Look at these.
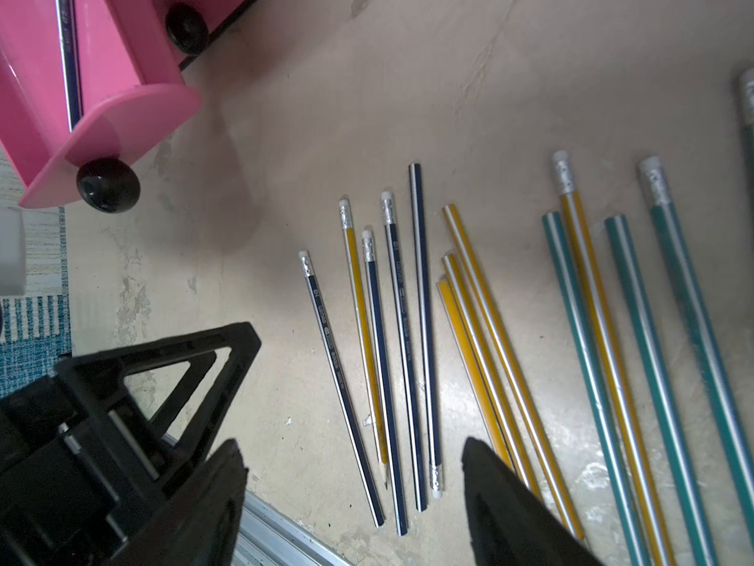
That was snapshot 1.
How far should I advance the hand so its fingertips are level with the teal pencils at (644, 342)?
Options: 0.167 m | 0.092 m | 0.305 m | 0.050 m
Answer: 0.050 m
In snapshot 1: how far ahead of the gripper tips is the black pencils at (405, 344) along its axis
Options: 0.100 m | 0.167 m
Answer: 0.100 m
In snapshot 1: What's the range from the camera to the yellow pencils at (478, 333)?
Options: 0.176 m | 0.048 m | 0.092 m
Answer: 0.176 m
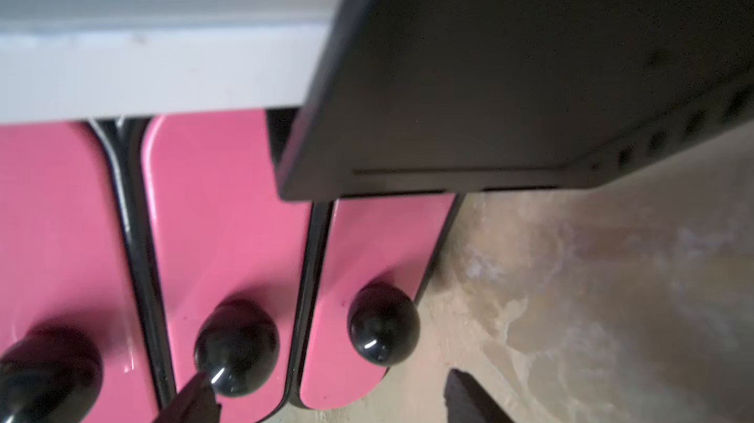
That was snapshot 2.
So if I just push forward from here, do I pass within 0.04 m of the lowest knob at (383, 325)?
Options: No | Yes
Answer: Yes
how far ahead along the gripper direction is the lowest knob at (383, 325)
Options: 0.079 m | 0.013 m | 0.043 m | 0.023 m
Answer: 0.043 m
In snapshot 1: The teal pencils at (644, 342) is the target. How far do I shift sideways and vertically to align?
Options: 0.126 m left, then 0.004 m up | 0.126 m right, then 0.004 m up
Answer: 0.126 m right, then 0.004 m up
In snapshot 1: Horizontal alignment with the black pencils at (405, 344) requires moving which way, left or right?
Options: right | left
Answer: right
